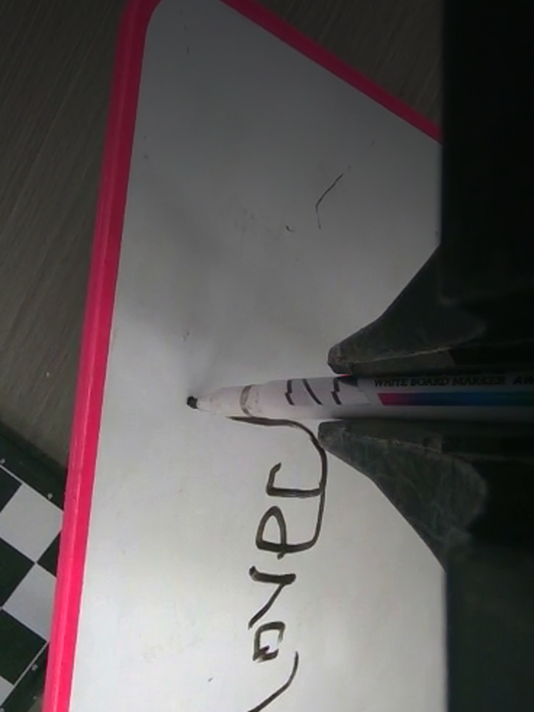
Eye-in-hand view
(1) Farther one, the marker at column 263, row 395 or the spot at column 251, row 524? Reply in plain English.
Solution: Of the pair the marker at column 263, row 395 and the spot at column 251, row 524, the one farther out is the spot at column 251, row 524.
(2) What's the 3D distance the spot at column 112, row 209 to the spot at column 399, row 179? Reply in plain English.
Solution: In the real scene, the spot at column 112, row 209 and the spot at column 399, row 179 are separated by 13.2 cm, point to point.
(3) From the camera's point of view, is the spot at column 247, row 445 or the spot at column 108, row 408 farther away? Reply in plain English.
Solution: Between the spot at column 108, row 408 and the spot at column 247, row 445, the one lying at greater depth is the spot at column 247, row 445.
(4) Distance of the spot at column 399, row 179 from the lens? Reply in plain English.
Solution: The spot at column 399, row 179 lies at roughly 25.6 cm from the camera.
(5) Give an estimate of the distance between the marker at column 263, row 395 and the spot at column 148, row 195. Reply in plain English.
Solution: The distance from the marker at column 263, row 395 to the spot at column 148, row 195 is 6.7 cm.
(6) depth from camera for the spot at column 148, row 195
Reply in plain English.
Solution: In camera coordinates, the spot at column 148, row 195 has a depth of 17.6 cm.
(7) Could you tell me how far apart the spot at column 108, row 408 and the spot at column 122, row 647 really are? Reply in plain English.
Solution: A straight line from the spot at column 108, row 408 to the spot at column 122, row 647 would be 7.2 cm long.
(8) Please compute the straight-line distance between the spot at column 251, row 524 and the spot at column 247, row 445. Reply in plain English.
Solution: From the spot at column 251, row 524 to the spot at column 247, row 445 it is 2.8 cm.
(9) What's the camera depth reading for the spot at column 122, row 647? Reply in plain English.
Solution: The estimated depth of the spot at column 122, row 647 from the camera is 18.1 cm.
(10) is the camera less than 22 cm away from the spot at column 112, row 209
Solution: Yes.
